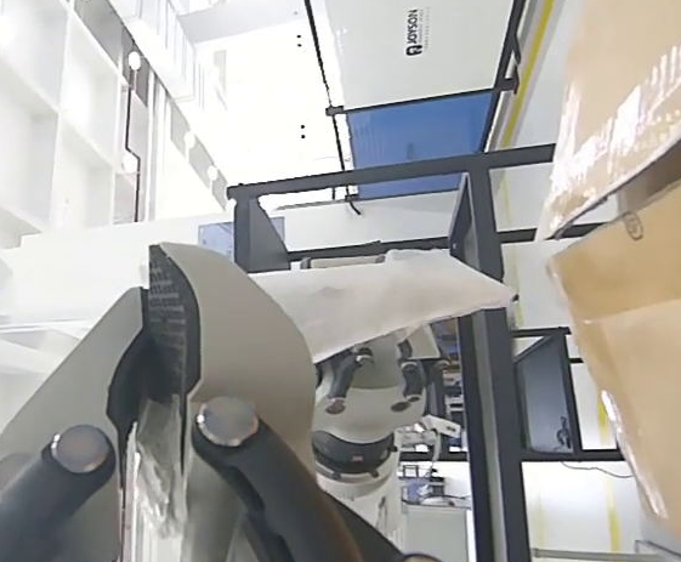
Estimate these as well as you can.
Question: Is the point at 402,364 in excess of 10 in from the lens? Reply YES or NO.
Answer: YES.

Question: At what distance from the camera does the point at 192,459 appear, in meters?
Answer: 0.083 m.

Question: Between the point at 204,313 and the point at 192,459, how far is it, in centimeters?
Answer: 2.6 cm.

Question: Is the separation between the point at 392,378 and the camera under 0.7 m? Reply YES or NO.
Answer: YES.

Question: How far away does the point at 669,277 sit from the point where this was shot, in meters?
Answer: 0.213 m.

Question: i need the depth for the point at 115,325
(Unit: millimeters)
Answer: 104 mm.

